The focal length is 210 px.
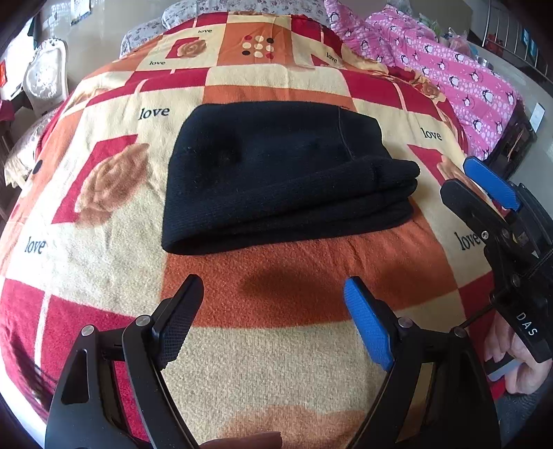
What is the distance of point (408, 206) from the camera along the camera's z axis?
0.162m

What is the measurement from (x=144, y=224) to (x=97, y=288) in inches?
2.80

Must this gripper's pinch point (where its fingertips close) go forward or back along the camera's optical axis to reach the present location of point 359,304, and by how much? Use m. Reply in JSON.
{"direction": "back", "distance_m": 0.037}

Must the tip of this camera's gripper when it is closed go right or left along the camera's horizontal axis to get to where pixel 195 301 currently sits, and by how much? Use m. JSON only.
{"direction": "left", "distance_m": 0.041}

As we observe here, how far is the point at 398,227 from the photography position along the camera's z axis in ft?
0.593

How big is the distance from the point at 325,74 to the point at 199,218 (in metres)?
0.368

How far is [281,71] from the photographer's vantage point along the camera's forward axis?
303 mm

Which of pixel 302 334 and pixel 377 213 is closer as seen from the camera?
pixel 302 334

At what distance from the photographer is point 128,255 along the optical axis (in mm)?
142

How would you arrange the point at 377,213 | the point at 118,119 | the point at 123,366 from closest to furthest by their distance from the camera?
the point at 123,366
the point at 377,213
the point at 118,119

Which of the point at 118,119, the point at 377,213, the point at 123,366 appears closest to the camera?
the point at 123,366

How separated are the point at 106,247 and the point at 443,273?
12.31 inches

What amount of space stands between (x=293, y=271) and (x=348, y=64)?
3.255 feet

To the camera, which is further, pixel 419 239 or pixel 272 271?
pixel 419 239

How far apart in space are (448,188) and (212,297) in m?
0.164

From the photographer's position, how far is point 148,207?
0.173 m

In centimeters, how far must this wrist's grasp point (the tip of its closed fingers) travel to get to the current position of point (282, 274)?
1.8

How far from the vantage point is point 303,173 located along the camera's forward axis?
5.55 inches

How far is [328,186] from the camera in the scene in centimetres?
12.5

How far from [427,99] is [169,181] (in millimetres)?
565

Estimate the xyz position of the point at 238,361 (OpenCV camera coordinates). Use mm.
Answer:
(-22, 83, 110)

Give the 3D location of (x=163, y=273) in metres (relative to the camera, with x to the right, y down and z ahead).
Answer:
(-0.081, 0.035, 0.138)

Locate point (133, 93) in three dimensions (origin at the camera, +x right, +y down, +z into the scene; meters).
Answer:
(-0.248, -0.235, 0.261)

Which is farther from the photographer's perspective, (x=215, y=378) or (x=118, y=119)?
(x=118, y=119)

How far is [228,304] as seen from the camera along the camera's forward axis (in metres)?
0.131

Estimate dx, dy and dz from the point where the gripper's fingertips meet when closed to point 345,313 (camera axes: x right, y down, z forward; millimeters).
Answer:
(50, 26, 2)

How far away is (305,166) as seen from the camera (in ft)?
0.477
